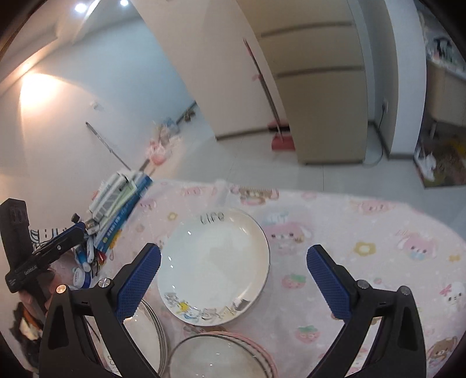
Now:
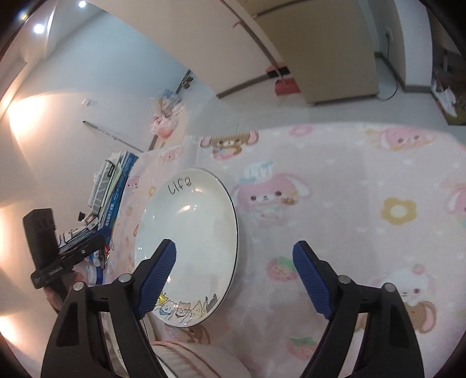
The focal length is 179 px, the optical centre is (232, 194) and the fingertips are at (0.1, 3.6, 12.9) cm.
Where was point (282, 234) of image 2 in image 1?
[293, 260]
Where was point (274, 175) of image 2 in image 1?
[289, 222]
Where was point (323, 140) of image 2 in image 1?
[323, 204]
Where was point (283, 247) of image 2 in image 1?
[293, 268]
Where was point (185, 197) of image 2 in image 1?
[216, 228]
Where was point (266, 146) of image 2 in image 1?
[284, 202]
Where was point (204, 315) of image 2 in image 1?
[234, 315]
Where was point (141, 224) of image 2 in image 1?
[167, 244]
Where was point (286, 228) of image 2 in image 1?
[295, 256]
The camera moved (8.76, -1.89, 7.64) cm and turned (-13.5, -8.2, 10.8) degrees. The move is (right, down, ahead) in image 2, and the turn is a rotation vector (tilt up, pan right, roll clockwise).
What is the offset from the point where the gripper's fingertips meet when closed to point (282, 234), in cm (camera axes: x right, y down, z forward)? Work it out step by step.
Same point in image 1: (293, 260)
Lens distortion: too large to triangulate
Estimated depth ≈ 15.9 cm
Right of the camera ≈ 4.7 cm
Down from the camera ≈ 3.7 cm
From the fingertips = (right, down, depth) - fingertips = (4.7, 3.7, 15.9) - (0.1, 3.6, 12.9) = (4.6, 0.1, 3.0) cm
If I closed now, would that point be between the fingertips? no
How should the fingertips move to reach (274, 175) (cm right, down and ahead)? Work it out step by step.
Same point in image 1: (289, 222)
Lens distortion: too large to triangulate
Estimated depth ≈ 18.6 cm
Right of the camera = (x - centre x) · depth / focal length = (274 - 232) · 18.6 / 179 = 4.4 cm
Down from the camera = (y - centre y) · depth / focal length = (175 - 194) · 18.6 / 179 = -2.0 cm
From the fingertips = (right, down, depth) - fingertips = (4.4, -2.0, 18.6) - (0.1, 3.6, 12.9) = (4.3, -5.6, 5.7) cm
If I closed now, would that point be between the fingertips? no
